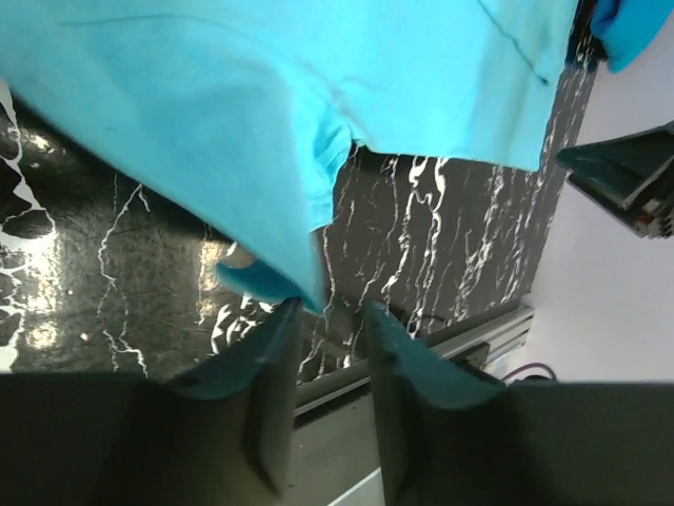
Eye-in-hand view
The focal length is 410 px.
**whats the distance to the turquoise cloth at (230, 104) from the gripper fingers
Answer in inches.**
4.4

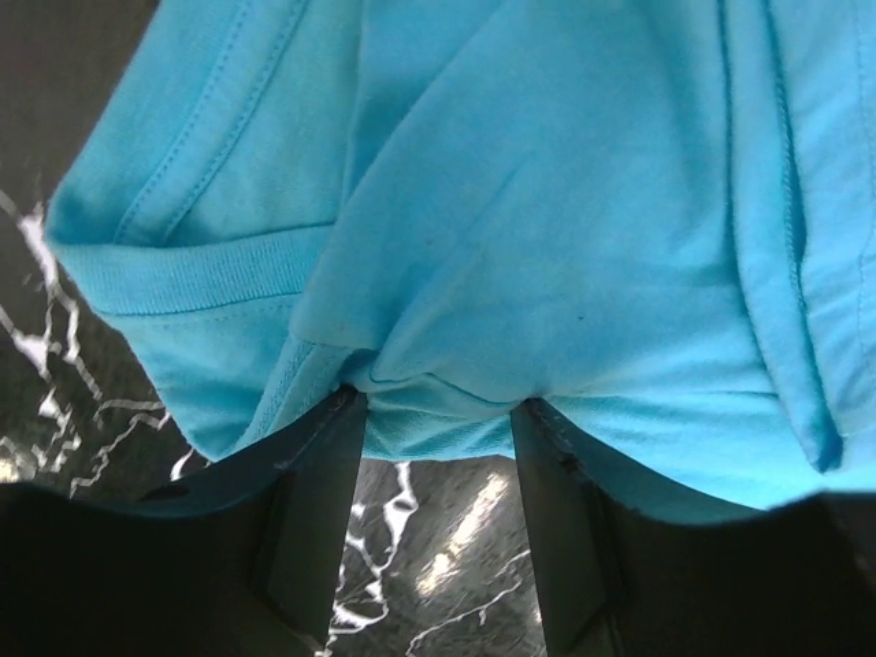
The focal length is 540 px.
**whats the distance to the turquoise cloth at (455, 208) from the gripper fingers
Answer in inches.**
2.2

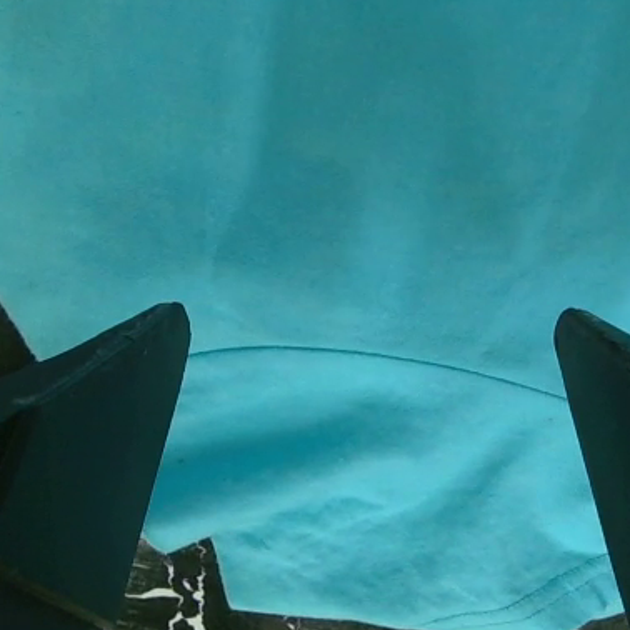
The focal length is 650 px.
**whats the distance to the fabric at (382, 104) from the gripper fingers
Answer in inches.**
2.2

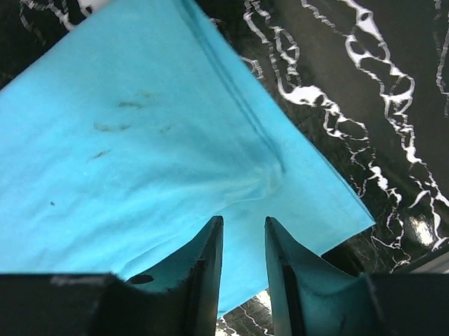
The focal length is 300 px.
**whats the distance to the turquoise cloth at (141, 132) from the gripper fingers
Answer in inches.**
4.6

